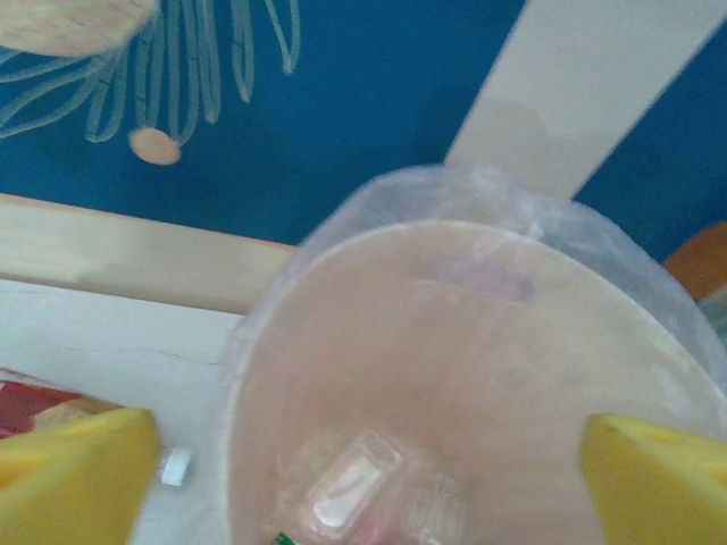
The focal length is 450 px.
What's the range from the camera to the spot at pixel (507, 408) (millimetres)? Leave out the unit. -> 355
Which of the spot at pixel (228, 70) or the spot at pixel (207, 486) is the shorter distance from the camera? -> spot at pixel (207, 486)
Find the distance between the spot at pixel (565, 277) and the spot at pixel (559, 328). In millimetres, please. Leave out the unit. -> 41
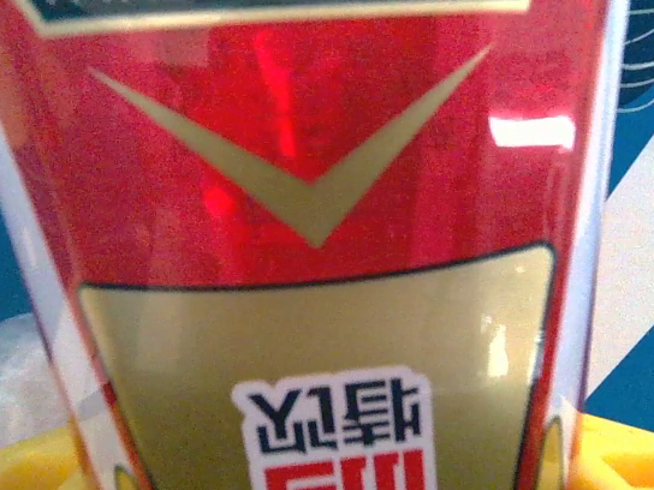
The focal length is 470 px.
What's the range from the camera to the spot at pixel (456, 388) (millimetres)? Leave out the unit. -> 58
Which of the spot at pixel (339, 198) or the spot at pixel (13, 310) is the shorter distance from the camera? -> spot at pixel (339, 198)
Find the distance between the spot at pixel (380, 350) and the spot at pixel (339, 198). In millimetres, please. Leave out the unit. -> 19
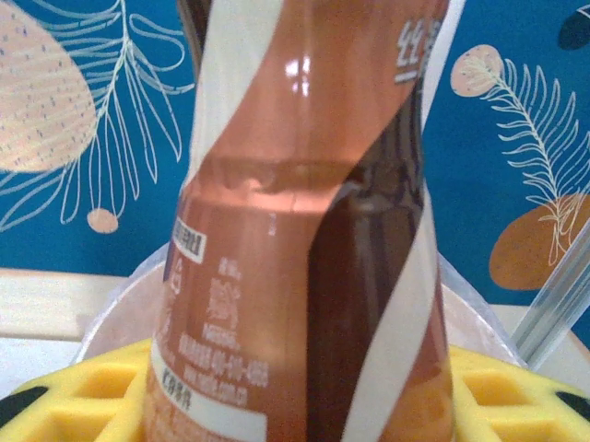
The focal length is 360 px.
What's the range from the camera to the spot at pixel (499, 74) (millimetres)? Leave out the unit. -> 358
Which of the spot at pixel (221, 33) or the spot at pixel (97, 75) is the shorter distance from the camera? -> spot at pixel (221, 33)
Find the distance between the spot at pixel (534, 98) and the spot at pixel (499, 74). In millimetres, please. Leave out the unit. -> 51
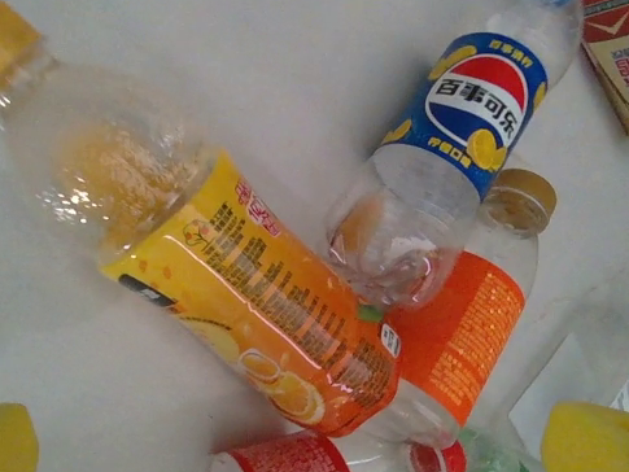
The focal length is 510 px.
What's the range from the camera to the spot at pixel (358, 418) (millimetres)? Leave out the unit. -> 211
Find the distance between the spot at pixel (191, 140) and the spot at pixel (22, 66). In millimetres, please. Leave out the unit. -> 57
